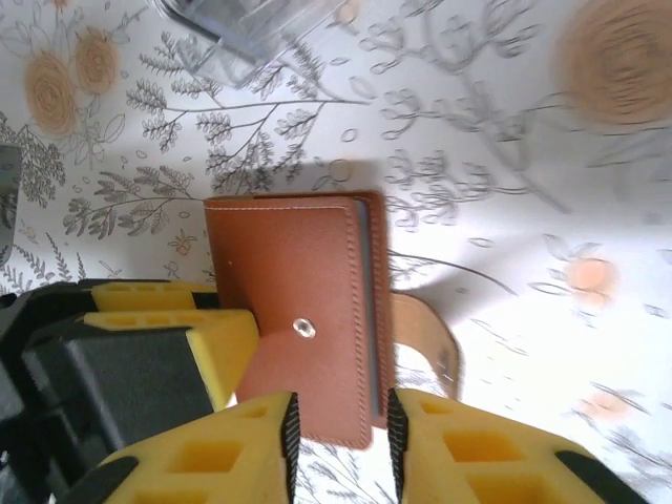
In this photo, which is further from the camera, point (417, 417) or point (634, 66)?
point (634, 66)

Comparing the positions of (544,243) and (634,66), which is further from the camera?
(544,243)

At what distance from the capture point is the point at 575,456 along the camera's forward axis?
0.06 meters

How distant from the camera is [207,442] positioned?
0.07m

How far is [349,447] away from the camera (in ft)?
0.57

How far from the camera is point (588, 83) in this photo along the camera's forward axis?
12.0cm

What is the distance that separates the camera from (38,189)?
0.24m

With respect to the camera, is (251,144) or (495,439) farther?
(251,144)

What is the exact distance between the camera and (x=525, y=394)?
0.15 m

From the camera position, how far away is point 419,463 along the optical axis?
6.6 cm

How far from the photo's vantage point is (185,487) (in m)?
0.06

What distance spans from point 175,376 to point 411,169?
0.11 m

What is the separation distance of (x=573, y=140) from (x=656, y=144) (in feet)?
0.07

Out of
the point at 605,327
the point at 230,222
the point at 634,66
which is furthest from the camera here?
the point at 230,222

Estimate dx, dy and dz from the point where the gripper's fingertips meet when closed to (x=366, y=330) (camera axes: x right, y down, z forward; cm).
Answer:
(0.9, -0.6, 6.3)

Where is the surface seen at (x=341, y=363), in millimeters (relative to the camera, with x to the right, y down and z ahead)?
(1, 45, 163)

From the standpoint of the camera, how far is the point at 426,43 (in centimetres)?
13.5

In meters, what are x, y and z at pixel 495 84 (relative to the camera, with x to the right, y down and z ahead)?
(0.050, -0.053, 0.130)

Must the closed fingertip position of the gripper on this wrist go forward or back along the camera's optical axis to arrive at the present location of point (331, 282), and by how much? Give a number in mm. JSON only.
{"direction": "forward", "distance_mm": 61}

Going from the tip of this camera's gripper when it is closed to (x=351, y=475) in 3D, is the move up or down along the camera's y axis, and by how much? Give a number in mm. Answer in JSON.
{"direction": "down", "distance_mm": 74}

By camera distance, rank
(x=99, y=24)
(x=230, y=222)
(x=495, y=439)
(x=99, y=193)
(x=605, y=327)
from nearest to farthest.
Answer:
1. (x=495, y=439)
2. (x=605, y=327)
3. (x=230, y=222)
4. (x=99, y=24)
5. (x=99, y=193)

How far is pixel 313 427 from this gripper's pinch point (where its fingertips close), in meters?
0.10

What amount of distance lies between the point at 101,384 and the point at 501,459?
0.12 metres

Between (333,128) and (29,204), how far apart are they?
0.21 meters

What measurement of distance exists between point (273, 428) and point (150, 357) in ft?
0.27

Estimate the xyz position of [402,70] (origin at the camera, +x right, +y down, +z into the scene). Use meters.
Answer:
(0.022, -0.062, 0.140)

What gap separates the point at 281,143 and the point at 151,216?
0.290ft
